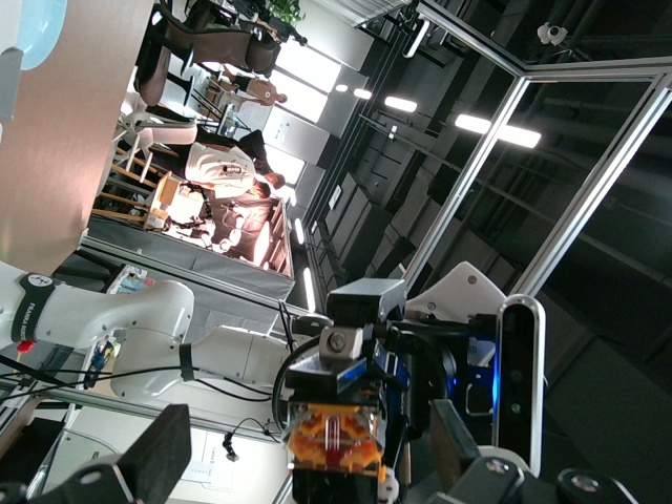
Question: Camera distance of the point at (225, 295)?
(1) 66.5 centimetres
(2) 137.5 centimetres
Answer: 2

Question: Camera distance of the point at (474, 163)?
(1) 148.4 centimetres
(2) 318.6 centimetres
(3) 69.1 centimetres
Answer: 1

Question: Camera distance of the point at (492, 56)?
(1) 239.2 centimetres
(2) 130.8 centimetres
Answer: 2

Question: Camera distance of the point at (53, 223)?
(1) 100.3 centimetres
(2) 59.4 centimetres
Answer: 1

